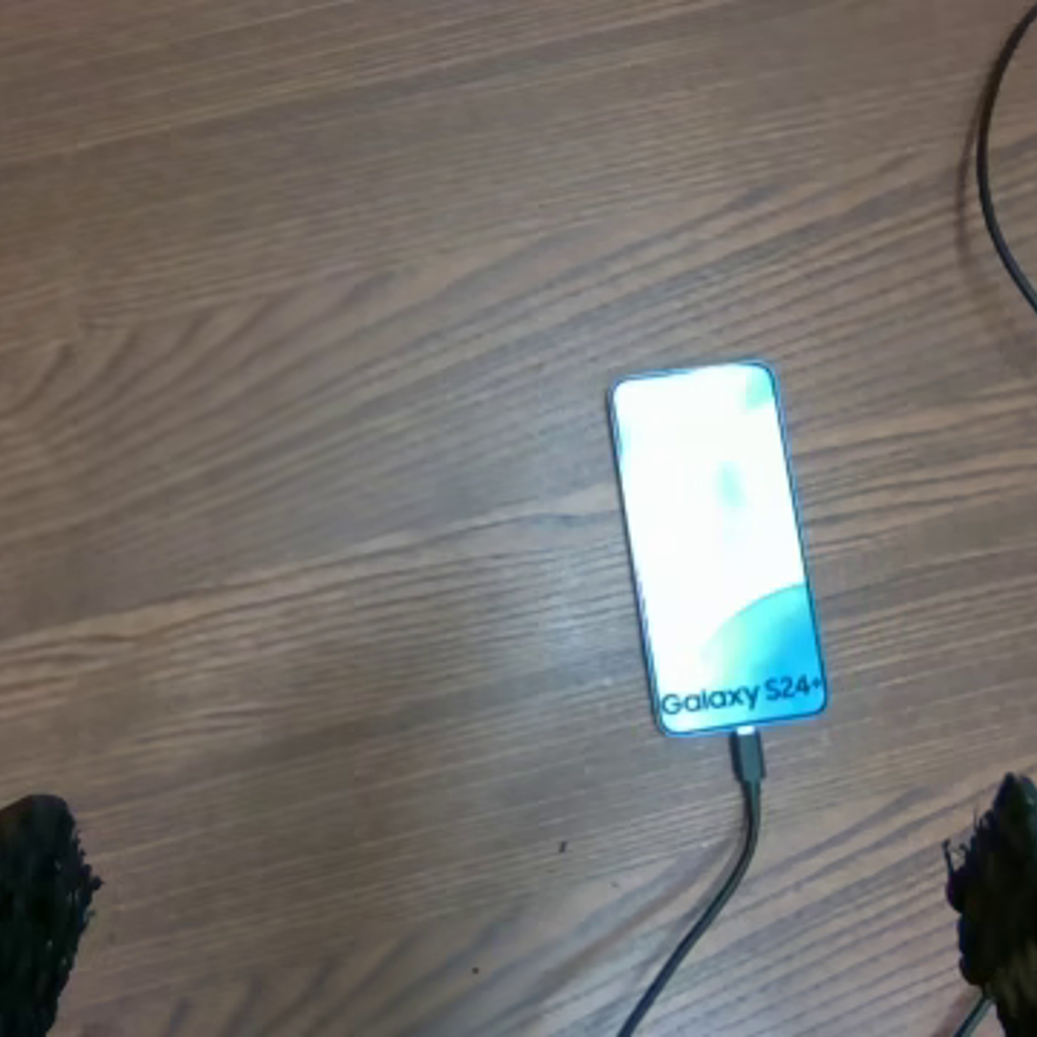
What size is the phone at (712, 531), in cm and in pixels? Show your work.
Physical span ≈ 15.7 cm
Edge pixels: (686, 370), (745, 725)
Span in the image = √((745 − 686)² + (725 − 370)²) = 360 px
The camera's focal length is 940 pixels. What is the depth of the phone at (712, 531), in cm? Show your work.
Depth = focal length × physical span / span in the image = 940 × 15.7 / 360 = 41.0 cm
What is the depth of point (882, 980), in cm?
39.6
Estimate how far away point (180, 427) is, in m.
0.409
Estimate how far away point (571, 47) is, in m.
0.443
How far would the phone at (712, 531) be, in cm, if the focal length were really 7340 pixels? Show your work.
Depth = focal length × physical span / span in the image = 7340 × 15.7 / 360 = 320.1 cm
